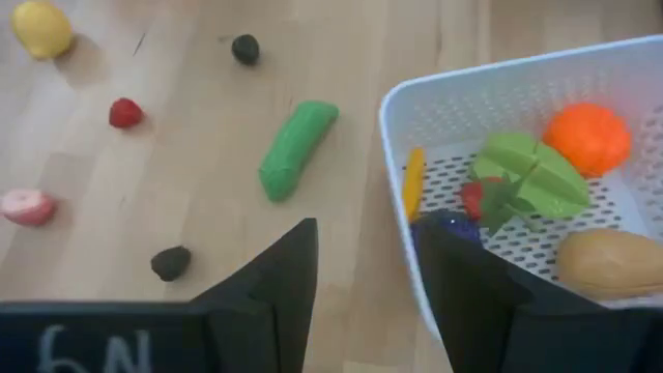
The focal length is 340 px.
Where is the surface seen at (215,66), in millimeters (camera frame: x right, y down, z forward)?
(-106, -109, 312)

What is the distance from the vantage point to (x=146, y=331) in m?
0.036

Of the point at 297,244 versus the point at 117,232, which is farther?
the point at 117,232

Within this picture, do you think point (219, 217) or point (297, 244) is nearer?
point (297, 244)

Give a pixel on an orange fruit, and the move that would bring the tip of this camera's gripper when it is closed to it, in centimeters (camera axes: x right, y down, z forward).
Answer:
[586, 139], offset (16.0, -4.8, 11.2)

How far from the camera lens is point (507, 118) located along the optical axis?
0.240 meters

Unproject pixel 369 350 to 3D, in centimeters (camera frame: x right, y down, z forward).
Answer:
(2.7, 11.6, 23.4)

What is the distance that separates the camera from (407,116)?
219mm

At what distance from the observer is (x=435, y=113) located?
22.3 cm

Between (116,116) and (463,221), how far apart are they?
11.33 inches

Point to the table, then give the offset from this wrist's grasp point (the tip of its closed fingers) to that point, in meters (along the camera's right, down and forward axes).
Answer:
(207, 104), offset (-0.120, -0.091, 0.191)

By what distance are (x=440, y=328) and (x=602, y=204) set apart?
238mm

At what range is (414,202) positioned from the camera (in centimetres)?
24.7

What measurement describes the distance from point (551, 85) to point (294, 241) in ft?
0.697

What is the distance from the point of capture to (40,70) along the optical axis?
0.324 meters

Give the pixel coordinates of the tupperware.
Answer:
(399, 177)

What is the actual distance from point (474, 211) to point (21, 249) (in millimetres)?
351

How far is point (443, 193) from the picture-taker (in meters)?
0.255

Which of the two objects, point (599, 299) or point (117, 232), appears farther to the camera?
point (117, 232)

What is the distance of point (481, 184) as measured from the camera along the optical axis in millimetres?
220
